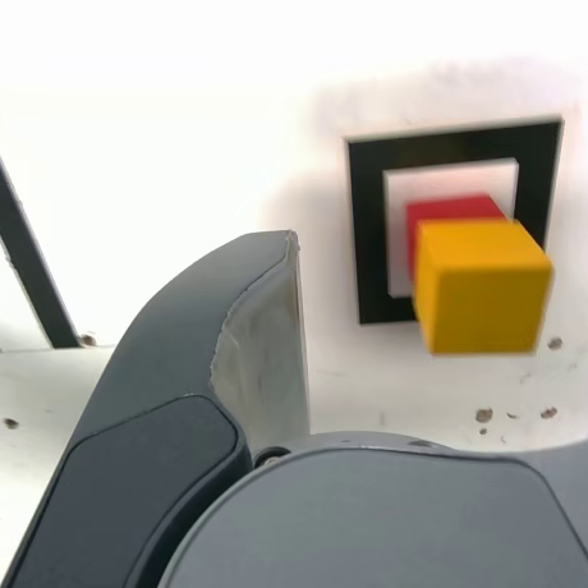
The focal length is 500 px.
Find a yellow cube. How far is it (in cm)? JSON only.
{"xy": [479, 285], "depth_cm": 18.2}
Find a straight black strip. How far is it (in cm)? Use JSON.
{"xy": [4, 217], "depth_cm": 26.3}
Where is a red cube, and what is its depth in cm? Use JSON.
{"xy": [450, 211], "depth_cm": 23.5}
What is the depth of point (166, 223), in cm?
26.0
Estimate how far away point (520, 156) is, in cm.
23.2
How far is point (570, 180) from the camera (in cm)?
23.7
